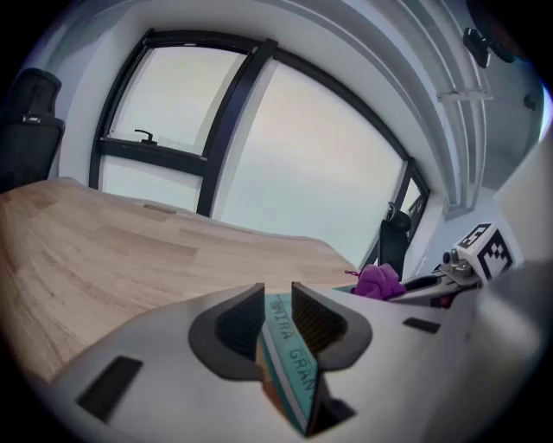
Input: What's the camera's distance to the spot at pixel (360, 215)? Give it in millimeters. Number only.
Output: 1021
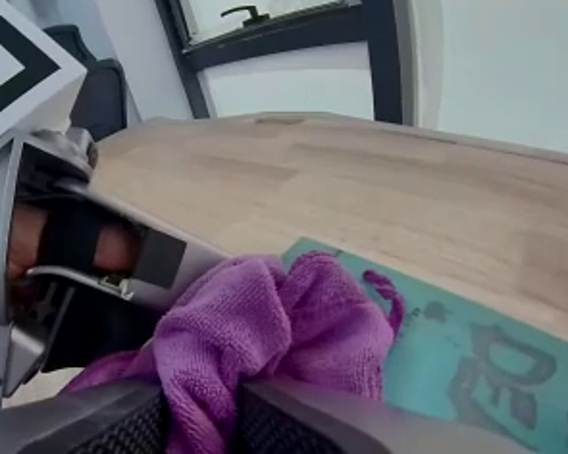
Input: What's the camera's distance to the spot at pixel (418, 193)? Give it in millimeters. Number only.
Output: 270
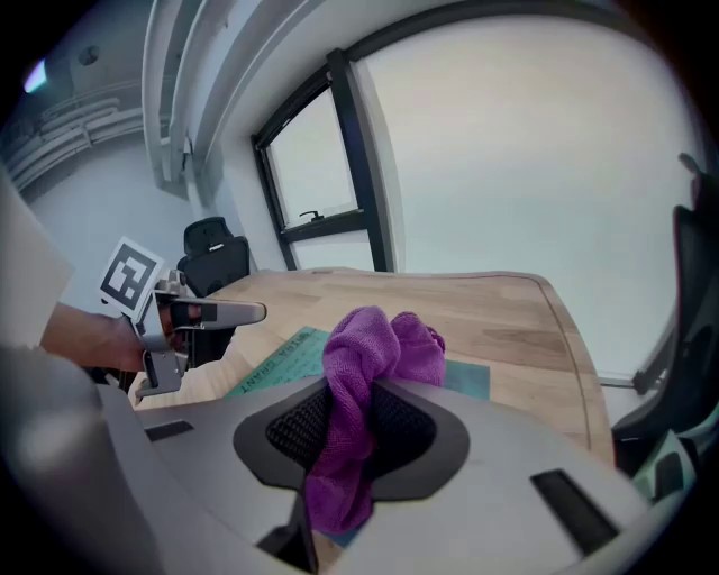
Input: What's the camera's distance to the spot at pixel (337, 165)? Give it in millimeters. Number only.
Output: 788
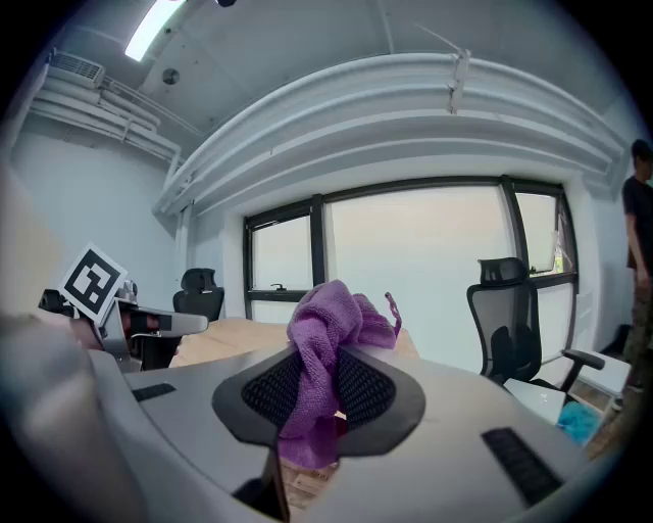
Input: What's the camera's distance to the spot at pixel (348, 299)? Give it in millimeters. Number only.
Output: 106
